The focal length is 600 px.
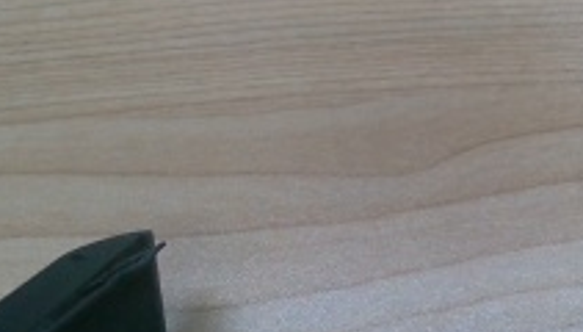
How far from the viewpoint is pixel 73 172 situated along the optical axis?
128 millimetres

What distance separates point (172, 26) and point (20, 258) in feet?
0.192

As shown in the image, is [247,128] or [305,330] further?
[247,128]

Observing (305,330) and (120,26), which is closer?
(305,330)

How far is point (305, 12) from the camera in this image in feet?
0.459

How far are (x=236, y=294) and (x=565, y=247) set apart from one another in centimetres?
6.1

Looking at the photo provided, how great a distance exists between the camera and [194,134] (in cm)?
12.8

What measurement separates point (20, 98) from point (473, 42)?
3.83 inches

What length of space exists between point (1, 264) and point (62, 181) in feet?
0.062

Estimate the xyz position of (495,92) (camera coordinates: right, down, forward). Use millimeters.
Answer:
(43, -15, 122)

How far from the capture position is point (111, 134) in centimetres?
13.1

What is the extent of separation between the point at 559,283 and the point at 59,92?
0.109 m

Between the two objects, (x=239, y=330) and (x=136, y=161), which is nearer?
(x=239, y=330)

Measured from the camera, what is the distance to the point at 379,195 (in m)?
0.115

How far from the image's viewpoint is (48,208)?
124 mm

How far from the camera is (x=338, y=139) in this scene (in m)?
0.122

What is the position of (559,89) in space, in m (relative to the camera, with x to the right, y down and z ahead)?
(0.056, -0.016, 0.120)

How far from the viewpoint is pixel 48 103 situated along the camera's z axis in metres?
0.137

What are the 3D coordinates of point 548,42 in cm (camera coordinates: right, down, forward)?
(5.6, -2.7, 12.6)

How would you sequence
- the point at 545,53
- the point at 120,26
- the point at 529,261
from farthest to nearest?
the point at 120,26 → the point at 545,53 → the point at 529,261

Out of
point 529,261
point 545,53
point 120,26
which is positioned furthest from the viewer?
point 120,26

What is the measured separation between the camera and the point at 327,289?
10.7cm

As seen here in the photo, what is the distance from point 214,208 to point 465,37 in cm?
6.5
